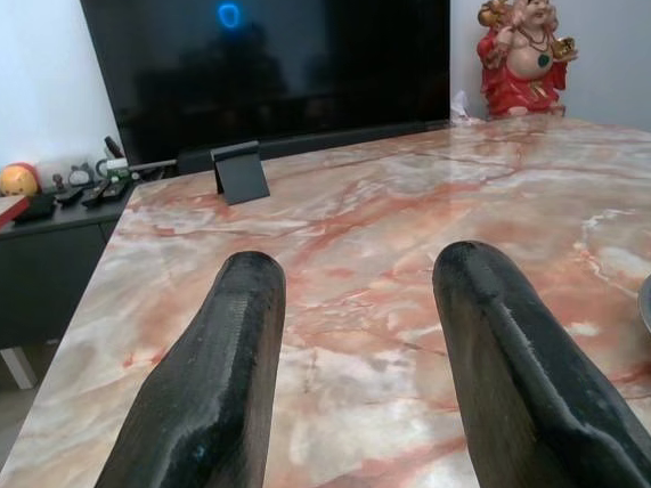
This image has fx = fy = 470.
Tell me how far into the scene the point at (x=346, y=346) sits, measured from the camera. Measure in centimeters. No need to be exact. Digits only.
34
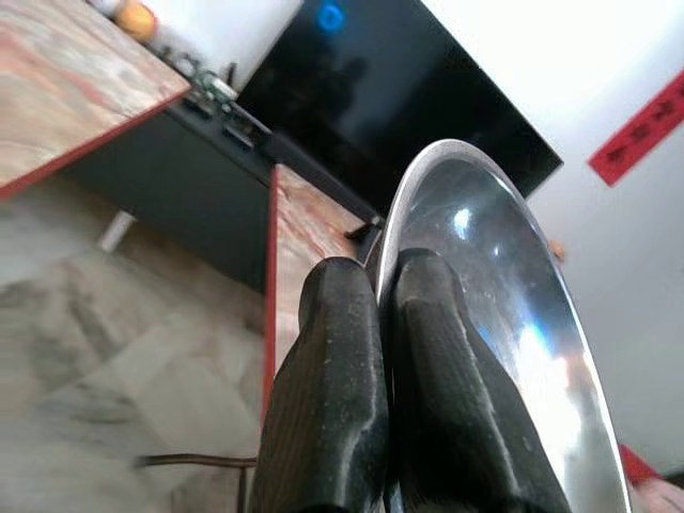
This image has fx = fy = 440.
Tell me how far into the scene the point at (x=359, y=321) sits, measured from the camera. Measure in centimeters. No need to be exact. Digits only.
7
